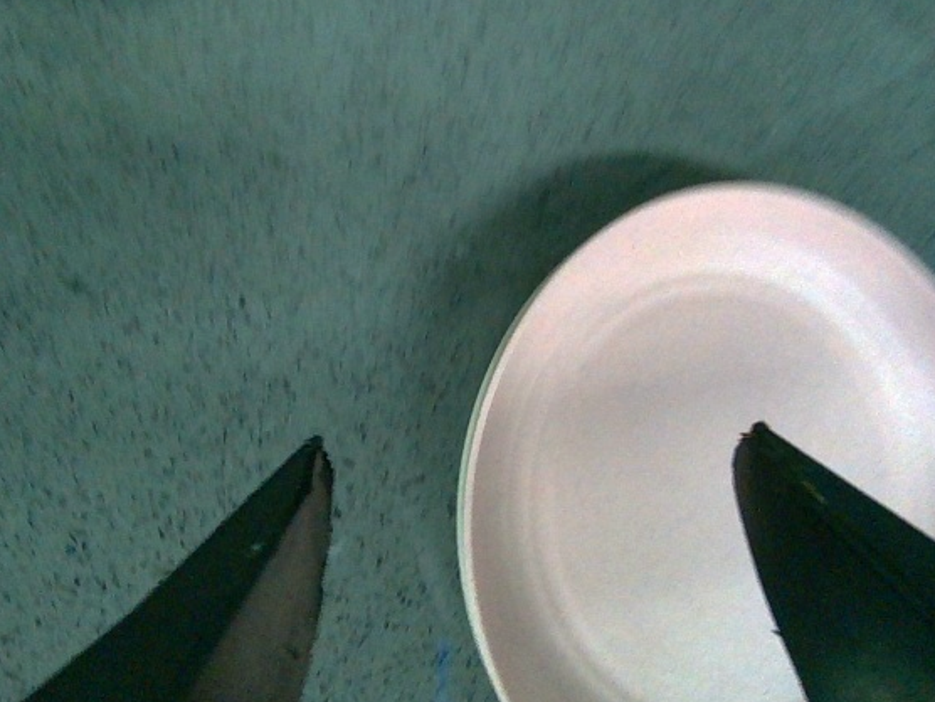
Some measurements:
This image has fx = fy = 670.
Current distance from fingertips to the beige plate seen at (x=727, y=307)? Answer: 0.201 m
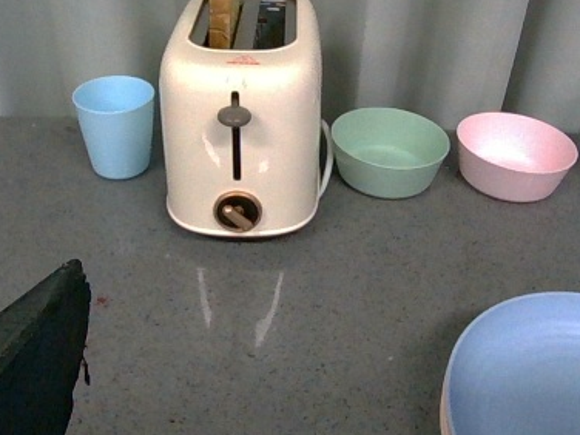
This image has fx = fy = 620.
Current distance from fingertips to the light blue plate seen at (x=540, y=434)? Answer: 0.355 m
